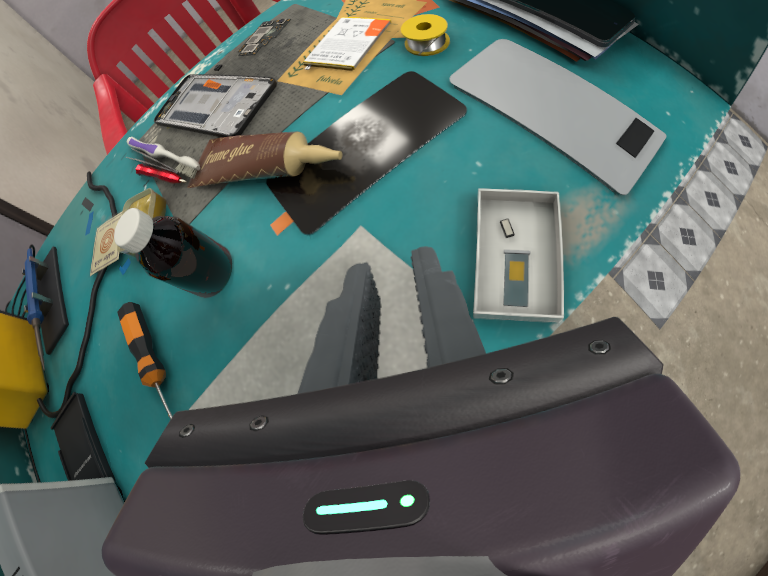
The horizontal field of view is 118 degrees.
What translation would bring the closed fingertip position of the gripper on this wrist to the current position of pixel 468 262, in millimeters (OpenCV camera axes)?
(47, -11, 42)

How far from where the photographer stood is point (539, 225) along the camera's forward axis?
0.725 ft

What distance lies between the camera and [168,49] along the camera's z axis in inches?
74.02

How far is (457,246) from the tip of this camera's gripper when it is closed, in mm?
65

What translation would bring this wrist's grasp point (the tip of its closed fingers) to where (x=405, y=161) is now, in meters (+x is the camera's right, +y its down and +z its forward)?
(0.010, -0.086, 0.073)

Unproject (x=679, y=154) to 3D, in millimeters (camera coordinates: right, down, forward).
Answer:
(225, -102, 208)

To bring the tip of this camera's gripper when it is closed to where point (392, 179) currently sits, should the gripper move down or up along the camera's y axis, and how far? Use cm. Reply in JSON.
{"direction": "up", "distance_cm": 7.2}

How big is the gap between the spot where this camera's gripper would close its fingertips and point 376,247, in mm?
62

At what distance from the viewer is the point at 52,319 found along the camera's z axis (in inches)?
12.49

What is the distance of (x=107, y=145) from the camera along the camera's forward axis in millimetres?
619

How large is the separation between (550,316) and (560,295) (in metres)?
0.01

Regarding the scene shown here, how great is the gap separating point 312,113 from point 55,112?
1.55 meters

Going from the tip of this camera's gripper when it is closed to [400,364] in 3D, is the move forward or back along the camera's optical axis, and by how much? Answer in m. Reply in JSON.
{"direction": "forward", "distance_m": 0.034}

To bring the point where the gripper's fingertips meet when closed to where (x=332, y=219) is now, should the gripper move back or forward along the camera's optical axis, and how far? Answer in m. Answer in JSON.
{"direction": "forward", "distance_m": 0.074}

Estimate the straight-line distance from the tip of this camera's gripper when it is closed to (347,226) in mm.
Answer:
85

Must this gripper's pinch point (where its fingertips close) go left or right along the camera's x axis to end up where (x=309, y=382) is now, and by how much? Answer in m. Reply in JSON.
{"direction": "left", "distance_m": 0.027}

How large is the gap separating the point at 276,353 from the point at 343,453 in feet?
0.63

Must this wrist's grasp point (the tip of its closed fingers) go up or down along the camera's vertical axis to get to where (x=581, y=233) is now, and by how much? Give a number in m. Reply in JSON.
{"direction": "up", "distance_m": 0.030}

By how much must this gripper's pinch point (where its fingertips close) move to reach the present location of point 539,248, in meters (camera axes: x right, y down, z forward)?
(0.091, -0.019, 0.032)

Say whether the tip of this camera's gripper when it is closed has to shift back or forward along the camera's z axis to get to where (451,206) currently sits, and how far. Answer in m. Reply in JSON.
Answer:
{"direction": "forward", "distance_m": 0.055}
